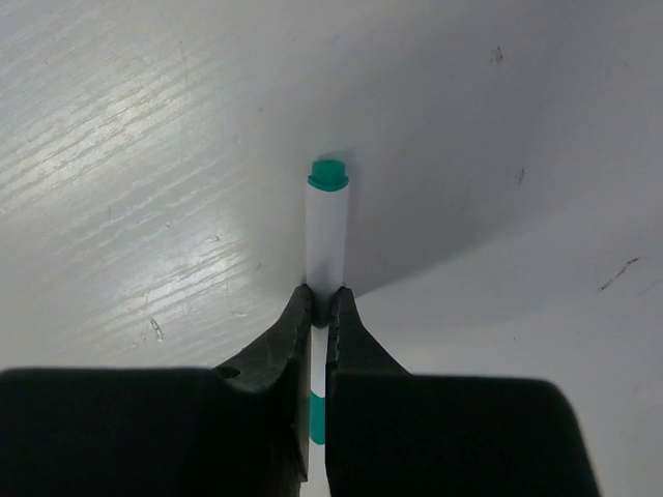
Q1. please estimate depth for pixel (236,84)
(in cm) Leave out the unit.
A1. 11.2

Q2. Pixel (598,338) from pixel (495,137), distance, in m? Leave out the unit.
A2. 0.105

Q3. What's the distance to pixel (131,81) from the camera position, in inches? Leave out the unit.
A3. 4.3

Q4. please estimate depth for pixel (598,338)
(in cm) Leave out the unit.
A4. 17.0

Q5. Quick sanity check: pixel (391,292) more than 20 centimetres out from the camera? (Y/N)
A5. N

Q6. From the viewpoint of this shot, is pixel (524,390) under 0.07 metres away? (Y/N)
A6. Y

